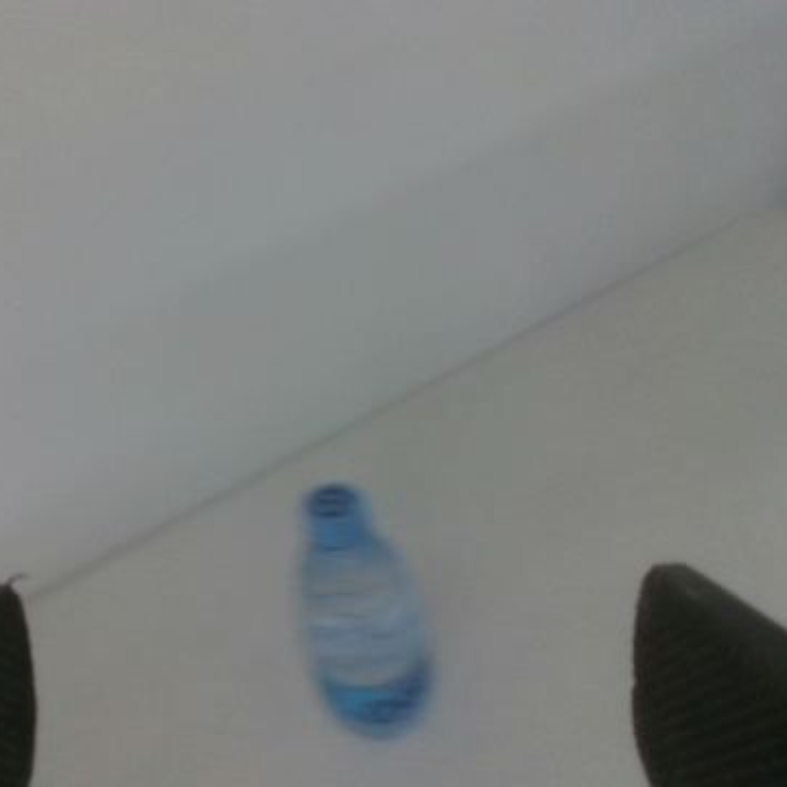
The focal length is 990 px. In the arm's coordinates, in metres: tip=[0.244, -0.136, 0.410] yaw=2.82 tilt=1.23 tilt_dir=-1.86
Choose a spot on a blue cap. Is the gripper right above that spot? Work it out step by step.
Blue cap: at (333, 506)
Where the gripper would land: below the picture
Offset right in the picture ≈ -0.014 m
Offset up in the picture ≈ 0.248 m
Picture right, in the arm's axes = (cos(yaw), sin(yaw)) = (cos(2.82), sin(2.82)) = (-0.949, 0.316)
Picture up, in the arm's axes = (-sin(yaw), cos(yaw)) = (-0.316, -0.949)
Move = offset right × picture right + offset up × picture up = -0.014 × (-0.949, 0.316) + 0.248 × (-0.316, -0.949) = (-0.065, -0.240) m
Goal = tip + move = (0.244, -0.136) + (-0.065, -0.240) = (0.179, -0.376) m
Length of the move = √((-0.065)² + (-0.240)²) = 0.249 m
Lined up (within 0.02 m)? 0.249 ≥ 0.02, so no
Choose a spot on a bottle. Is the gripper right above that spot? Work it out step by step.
Bottle: at (361, 611)
Where the gripper would land: below the picture
Offset right in the picture ≈ -0.006 m
Offset up in the picture ≈ 0.231 m
Picture right, in the arm's axes = (cos(yaw), sin(yaw)) = (cos(2.82), sin(2.82)) = (-0.949, 0.316)
Picture up, in the arm's axes = (-sin(yaw), cos(yaw)) = (-0.316, -0.949)
Move = offset right × picture right + offset up × picture up = -0.006 × (-0.949, 0.316) + 0.231 × (-0.316, -0.949) = (-0.067, -0.221) m
Goal = tip + move = (0.244, -0.136) + (-0.067, -0.221) = (0.177, -0.357) m
Length of the move = √((-0.067)² + (-0.221)²) = 0.231 m
Lined up (within 0.02 m)? 0.231 ≥ 0.02, so no
